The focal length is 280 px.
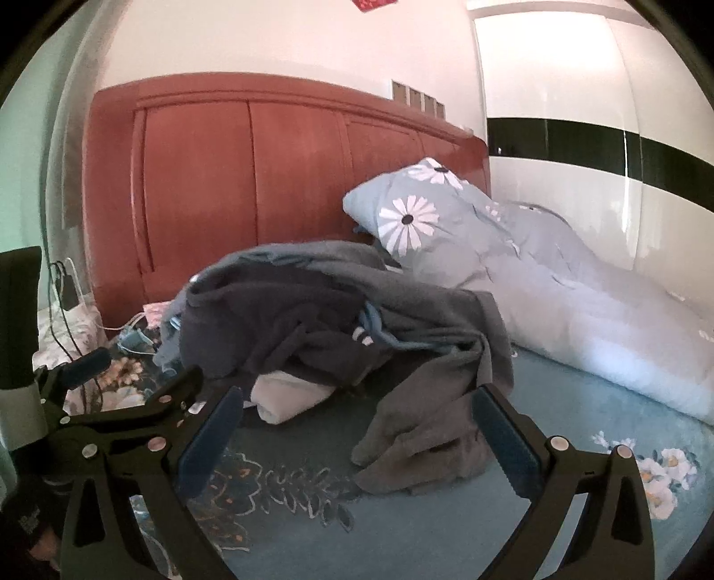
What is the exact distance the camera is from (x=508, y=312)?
460 mm

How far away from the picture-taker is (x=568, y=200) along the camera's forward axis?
114.7cm

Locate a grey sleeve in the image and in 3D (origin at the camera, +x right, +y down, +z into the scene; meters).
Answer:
(424, 433), at (0.059, 0.108, 0.212)

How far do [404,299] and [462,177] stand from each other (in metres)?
1.138

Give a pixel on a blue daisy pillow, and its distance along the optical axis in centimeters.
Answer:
[402, 214], 58.9 centimeters

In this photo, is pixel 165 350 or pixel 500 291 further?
pixel 500 291

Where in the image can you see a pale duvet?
(603, 321)

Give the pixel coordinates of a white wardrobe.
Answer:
[580, 89]

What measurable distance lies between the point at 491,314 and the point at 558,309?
0.921ft

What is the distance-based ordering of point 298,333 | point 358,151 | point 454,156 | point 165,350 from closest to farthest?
point 298,333 < point 165,350 < point 358,151 < point 454,156

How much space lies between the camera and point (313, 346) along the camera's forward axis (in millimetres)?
258

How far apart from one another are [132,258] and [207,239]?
0.609ft

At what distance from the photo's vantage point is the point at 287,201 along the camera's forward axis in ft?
2.072

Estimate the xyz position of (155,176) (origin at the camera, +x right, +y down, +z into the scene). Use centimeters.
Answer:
(-42.4, -27.5, 41.6)

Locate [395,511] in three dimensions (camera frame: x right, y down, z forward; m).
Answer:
(0.035, 0.182, 0.191)

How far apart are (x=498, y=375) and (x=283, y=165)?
0.633 m

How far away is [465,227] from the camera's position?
1.979 ft

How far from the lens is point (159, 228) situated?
0.458 metres

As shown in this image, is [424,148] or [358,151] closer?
[358,151]

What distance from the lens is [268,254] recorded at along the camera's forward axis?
0.278 meters

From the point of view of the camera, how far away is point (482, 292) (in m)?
0.298
